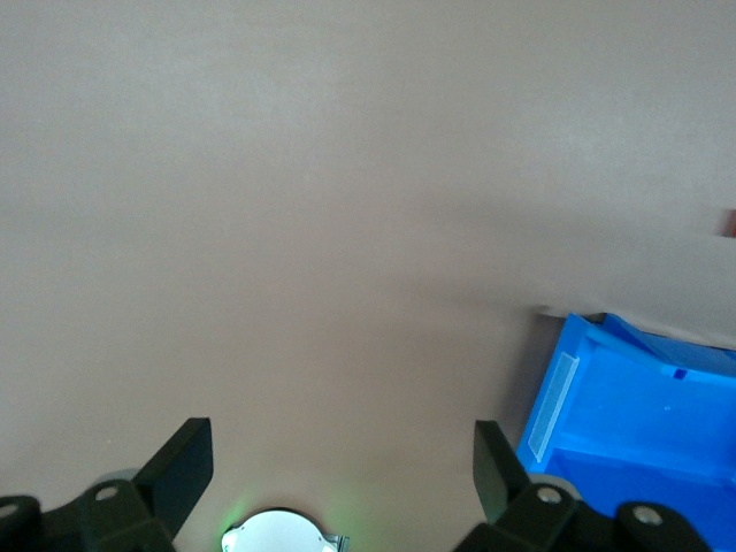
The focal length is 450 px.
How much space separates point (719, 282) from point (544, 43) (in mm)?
378

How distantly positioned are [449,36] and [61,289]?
59.2 cm

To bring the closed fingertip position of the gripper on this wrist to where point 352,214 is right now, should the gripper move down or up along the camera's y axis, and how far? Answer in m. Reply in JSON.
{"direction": "up", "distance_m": 0.146}

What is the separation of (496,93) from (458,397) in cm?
40.1

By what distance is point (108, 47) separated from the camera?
1.679ft

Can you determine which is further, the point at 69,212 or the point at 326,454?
the point at 326,454

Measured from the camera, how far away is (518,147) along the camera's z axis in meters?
0.536

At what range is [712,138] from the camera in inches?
20.77

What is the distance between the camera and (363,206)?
559 mm

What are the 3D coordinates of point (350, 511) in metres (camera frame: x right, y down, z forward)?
(-0.033, 0.360, 0.694)

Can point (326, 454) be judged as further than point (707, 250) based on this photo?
Yes

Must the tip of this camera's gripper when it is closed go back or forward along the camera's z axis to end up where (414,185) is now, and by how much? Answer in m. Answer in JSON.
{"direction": "forward", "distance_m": 0.387}

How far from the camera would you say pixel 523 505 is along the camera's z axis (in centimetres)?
10.3

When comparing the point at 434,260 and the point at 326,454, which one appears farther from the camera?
the point at 326,454

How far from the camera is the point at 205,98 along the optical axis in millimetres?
525

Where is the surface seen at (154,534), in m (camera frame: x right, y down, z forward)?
(-0.041, 0.048, 0.084)

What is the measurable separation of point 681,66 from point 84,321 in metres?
0.816

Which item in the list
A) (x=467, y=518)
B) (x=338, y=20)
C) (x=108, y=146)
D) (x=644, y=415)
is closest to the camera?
(x=338, y=20)

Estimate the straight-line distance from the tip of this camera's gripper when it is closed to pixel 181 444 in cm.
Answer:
5.9

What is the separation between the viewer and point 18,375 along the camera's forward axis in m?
0.638

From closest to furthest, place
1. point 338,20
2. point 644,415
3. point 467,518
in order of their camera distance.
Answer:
point 338,20
point 644,415
point 467,518

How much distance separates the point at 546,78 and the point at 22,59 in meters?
0.613

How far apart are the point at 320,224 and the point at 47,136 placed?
0.350m

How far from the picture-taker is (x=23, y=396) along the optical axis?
2.125ft

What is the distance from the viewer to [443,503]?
0.684 meters

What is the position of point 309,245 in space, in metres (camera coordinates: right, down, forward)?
(-0.079, -0.045, 0.573)

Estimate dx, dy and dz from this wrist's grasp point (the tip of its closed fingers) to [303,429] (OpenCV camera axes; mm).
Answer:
(-90, 156, 488)
